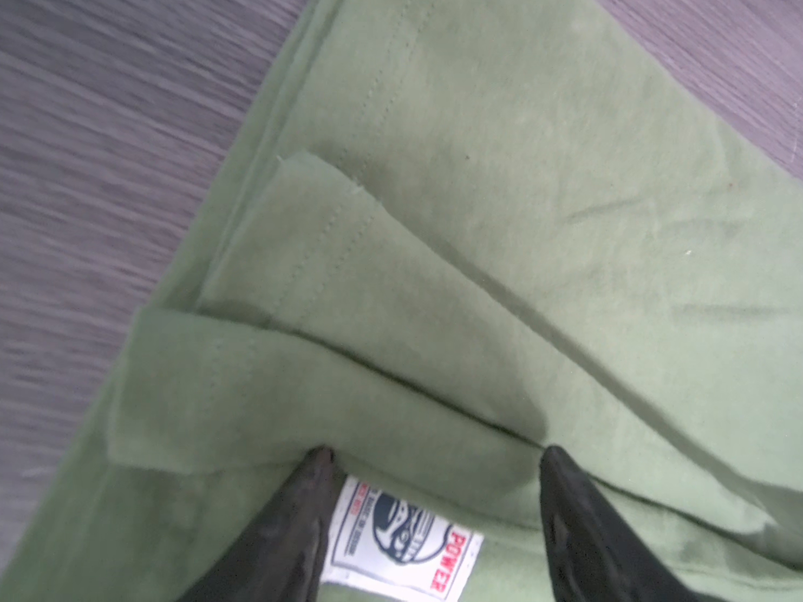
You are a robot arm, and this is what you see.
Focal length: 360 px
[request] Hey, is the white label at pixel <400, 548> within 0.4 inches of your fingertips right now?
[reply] no
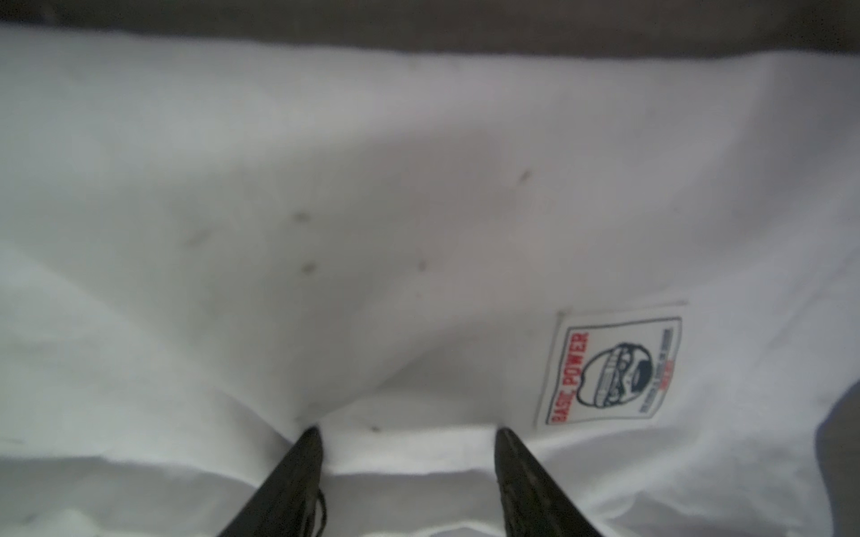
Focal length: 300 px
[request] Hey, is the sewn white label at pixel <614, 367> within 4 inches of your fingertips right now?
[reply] yes
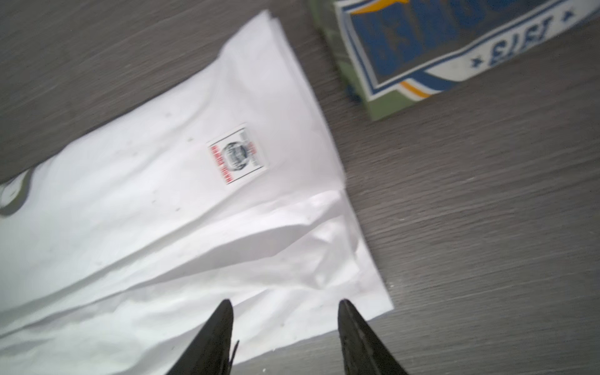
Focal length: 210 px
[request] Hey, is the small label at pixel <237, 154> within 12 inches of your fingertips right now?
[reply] yes
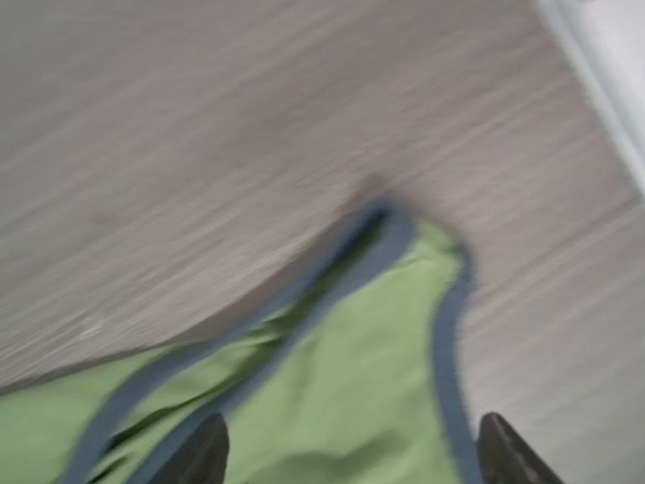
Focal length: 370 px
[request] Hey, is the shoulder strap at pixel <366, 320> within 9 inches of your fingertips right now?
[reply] yes
